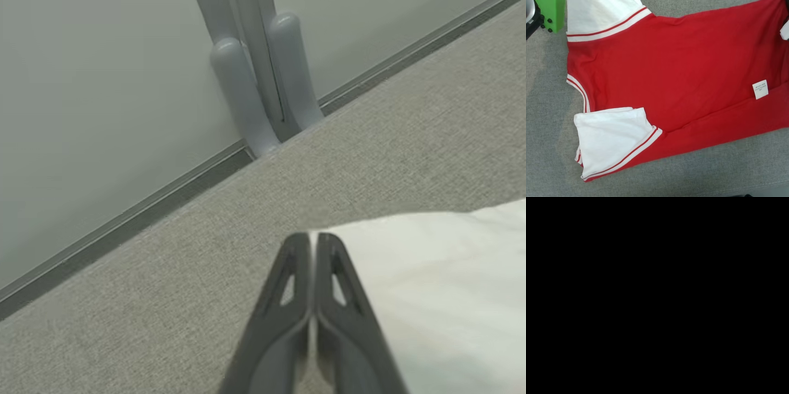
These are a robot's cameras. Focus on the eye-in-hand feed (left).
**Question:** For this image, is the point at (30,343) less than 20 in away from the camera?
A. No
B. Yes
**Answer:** B. Yes

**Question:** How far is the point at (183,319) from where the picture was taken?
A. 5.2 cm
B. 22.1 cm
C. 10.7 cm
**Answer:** B. 22.1 cm

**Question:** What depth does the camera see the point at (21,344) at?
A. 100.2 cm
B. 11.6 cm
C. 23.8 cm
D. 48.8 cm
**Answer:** C. 23.8 cm

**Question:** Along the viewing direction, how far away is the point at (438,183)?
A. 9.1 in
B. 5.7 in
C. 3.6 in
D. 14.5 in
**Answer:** A. 9.1 in

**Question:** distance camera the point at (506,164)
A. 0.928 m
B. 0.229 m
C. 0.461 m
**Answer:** B. 0.229 m

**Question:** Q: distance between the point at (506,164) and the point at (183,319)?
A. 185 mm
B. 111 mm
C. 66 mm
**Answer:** A. 185 mm

